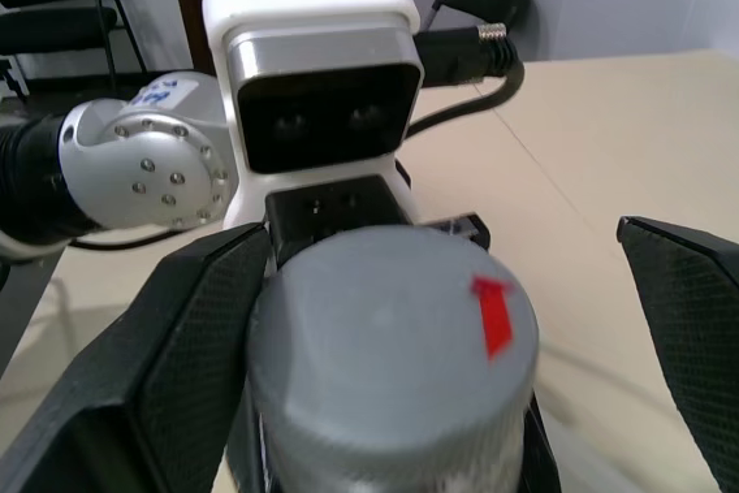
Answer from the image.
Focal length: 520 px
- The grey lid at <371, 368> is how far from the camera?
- Around 0.071 metres.
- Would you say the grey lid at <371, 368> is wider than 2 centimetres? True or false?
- True.
